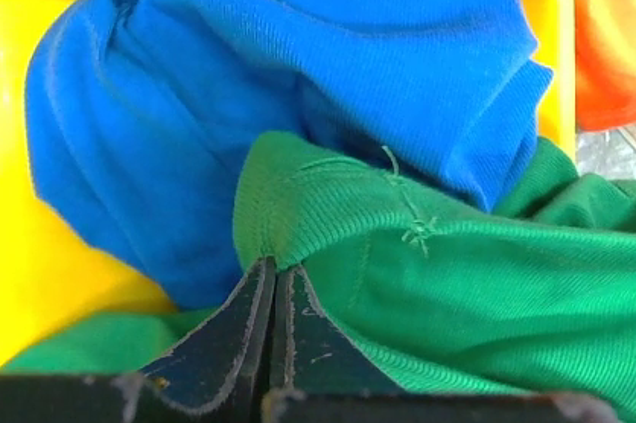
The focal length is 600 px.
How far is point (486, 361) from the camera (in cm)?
20.4
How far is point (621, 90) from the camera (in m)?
0.331
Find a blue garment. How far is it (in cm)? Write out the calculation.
Pixel: (277, 78)
Opposite edges: (29, 159), (539, 101)
Apparent span = √((539 - 29)² + (159 - 101)²) = 513 px
True span ≈ 18.9 cm
Depth = focal length × true span / apparent span = 600 × 18.9 / 513 = 22.1 cm
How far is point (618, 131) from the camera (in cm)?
41.0
